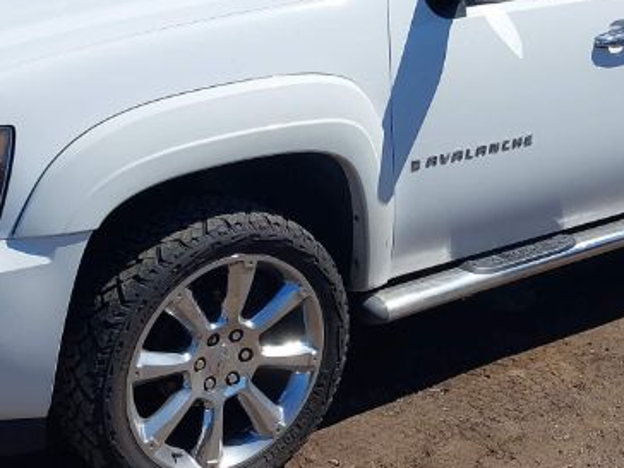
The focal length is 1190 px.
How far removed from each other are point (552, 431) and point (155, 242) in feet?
5.15

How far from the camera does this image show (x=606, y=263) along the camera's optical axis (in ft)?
17.7

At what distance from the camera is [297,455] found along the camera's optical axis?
3.73 meters

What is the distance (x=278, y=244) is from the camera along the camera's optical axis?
3.26m

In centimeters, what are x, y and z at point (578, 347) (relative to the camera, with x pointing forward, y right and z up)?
(451, 101, -42)

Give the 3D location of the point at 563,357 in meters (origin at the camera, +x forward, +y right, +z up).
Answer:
(4.42, 0.93, -0.45)

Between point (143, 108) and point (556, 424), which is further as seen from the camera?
point (556, 424)

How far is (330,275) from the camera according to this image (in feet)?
11.2

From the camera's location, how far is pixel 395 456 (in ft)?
12.2

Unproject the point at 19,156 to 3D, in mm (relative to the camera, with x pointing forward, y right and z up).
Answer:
(2803, -687, 183)

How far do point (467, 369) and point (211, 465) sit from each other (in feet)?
4.15

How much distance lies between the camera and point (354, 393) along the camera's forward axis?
413cm

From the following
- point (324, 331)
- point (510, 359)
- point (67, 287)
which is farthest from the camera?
point (510, 359)

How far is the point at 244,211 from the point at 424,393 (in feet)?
4.04

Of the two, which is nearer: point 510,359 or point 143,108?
point 143,108

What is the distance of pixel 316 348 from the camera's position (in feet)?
11.4

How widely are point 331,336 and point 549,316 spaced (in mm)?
1574

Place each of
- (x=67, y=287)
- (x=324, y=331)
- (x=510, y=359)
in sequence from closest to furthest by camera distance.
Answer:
(x=67, y=287) → (x=324, y=331) → (x=510, y=359)

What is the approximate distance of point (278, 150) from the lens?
3.18 m

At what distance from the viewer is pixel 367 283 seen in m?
3.60

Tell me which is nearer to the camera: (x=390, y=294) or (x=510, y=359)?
(x=390, y=294)

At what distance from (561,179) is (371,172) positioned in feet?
2.80

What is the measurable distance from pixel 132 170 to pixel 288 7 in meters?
0.68
